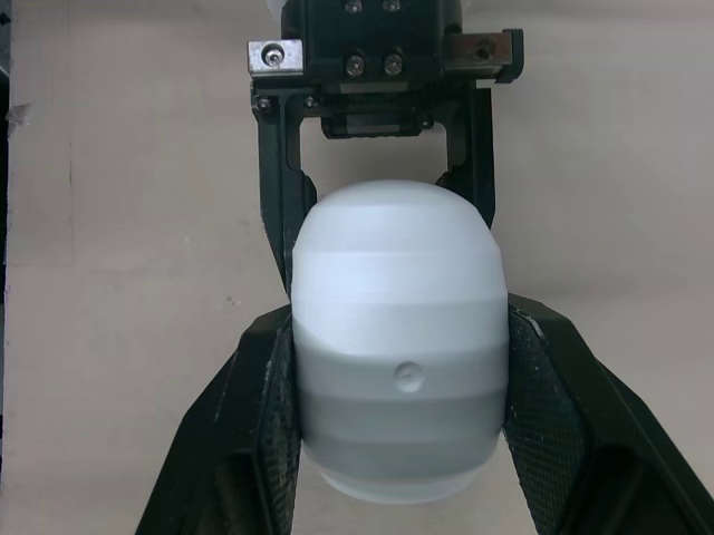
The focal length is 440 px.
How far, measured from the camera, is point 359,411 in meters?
0.075

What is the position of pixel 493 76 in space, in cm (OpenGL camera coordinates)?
(3.9, 5.5, -12.4)

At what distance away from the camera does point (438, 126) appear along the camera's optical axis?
0.557ft

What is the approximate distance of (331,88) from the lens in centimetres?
11.8

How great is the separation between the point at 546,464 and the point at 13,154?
0.809ft

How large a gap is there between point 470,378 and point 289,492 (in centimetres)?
3.6

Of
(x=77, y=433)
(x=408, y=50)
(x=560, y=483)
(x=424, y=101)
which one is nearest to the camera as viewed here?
(x=560, y=483)

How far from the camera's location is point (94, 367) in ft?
0.648

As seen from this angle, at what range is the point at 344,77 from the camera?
0.366ft

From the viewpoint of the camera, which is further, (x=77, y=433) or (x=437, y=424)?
(x=77, y=433)

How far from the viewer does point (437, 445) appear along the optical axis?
0.247 ft

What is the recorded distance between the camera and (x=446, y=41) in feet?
0.371

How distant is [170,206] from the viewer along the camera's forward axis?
200 mm

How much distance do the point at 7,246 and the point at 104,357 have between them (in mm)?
69

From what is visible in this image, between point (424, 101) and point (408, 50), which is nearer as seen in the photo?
point (408, 50)

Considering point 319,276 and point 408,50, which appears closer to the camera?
point 319,276

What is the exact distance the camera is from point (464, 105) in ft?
0.431

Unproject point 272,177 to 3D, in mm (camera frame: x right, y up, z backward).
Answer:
(-25, 26, -125)

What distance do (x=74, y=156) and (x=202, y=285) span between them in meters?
0.086

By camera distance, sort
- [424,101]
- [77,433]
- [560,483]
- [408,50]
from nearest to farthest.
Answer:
[560,483] < [408,50] < [424,101] < [77,433]

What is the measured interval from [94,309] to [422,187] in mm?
178

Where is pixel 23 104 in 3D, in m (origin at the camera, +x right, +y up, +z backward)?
(-0.157, 0.077, -0.201)

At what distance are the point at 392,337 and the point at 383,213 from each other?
0.073 ft
